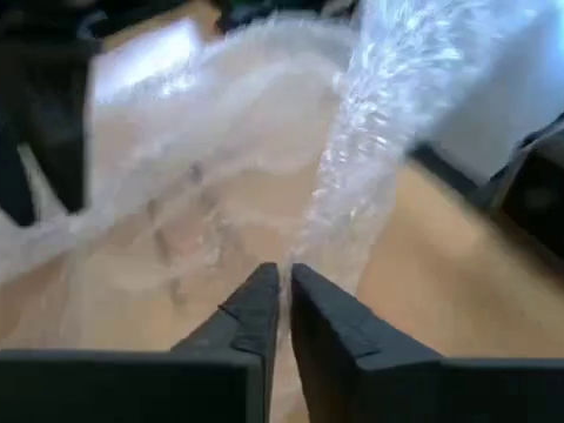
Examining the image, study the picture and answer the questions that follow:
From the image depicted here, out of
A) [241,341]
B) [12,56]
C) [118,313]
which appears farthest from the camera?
[118,313]

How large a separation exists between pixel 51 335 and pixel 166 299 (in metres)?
0.062

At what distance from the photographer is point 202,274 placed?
0.196 metres

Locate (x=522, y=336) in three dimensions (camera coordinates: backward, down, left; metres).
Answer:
(-0.155, 0.049, -0.093)

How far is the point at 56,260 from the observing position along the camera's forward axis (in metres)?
0.214

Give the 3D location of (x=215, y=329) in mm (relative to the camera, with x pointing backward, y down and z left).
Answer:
(-67, 21, 12)

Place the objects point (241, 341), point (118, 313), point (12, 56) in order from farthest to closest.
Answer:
point (118, 313) → point (12, 56) → point (241, 341)

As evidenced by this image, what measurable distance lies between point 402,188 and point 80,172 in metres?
0.167

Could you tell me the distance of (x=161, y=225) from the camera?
221 mm

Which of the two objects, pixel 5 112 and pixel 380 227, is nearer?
pixel 5 112

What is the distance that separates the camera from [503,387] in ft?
0.119

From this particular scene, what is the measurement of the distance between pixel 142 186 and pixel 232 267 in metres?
0.089

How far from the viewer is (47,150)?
0.163 meters

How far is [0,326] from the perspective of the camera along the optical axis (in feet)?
0.624

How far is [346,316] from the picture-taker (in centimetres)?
7.2

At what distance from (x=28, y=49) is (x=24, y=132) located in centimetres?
3.5

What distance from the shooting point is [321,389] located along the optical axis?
0.245 ft

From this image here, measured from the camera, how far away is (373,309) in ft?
0.560

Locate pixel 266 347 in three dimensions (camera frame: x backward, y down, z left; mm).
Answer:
(-62, 22, 3)

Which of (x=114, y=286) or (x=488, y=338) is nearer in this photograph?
(x=488, y=338)

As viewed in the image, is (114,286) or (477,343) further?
(114,286)

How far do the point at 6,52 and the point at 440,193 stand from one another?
209mm

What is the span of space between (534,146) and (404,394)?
0.465 feet
